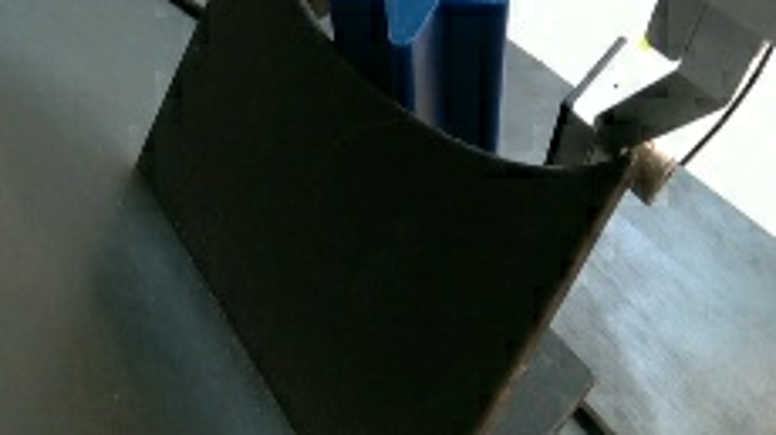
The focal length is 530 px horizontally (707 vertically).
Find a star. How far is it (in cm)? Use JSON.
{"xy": [423, 21], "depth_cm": 11.8}
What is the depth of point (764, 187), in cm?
42.0
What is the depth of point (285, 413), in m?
0.12
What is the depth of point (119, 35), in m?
0.25
